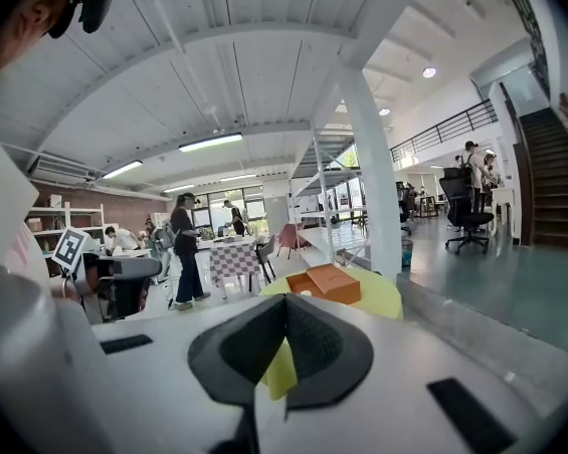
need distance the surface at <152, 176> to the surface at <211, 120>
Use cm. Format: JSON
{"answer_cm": 335}

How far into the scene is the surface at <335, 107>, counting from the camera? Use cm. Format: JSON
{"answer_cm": 189}

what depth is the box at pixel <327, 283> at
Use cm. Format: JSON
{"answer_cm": 56}

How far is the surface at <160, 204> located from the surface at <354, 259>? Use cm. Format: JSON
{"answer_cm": 651}

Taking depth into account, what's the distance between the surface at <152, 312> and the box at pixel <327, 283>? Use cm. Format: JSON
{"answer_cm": 258}

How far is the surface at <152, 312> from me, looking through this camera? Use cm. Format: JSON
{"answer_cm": 165}

